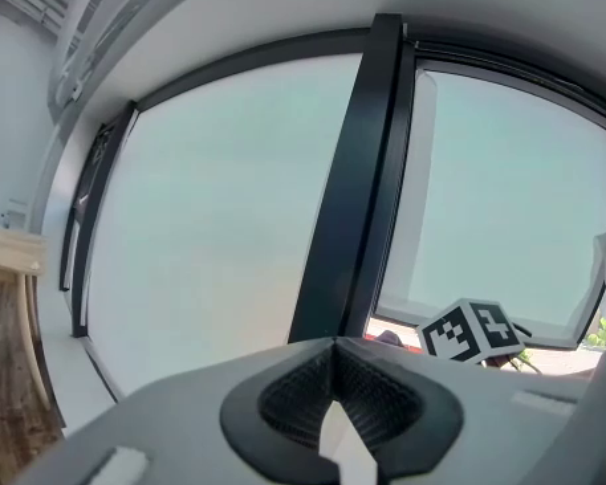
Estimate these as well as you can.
**Question:** At what distance from the camera does pixel (x=353, y=363) appear, in millimetres? Number only.
**Answer:** 84

**Question:** At what distance from the camera does pixel (x=336, y=172) appear, in millimetres? Number only.
**Answer:** 315

**Question:** At what distance from the camera does pixel (x=305, y=327) appear, in millimetres? Number only.
**Answer:** 297

**Question:** At what distance from the camera does pixel (x=439, y=241) appear, in millimetres? Number only.
**Answer:** 480

**Question:** At what distance from the camera does pixel (x=273, y=366) appear, in millimetres? Number only.
**Answer:** 78

**Question:** At what distance from the camera does pixel (x=398, y=110) appear, in millimetres? Number only.
**Answer:** 319

**Question:** Where along the depth axis is pixel (x=401, y=61), counting from the camera, in millimetres? Number only.
**Answer:** 332

**Question:** how far is pixel (x=336, y=172) from pixel (x=401, y=61) in real life
Report lengths in millimetres. Number only.
**Answer:** 349

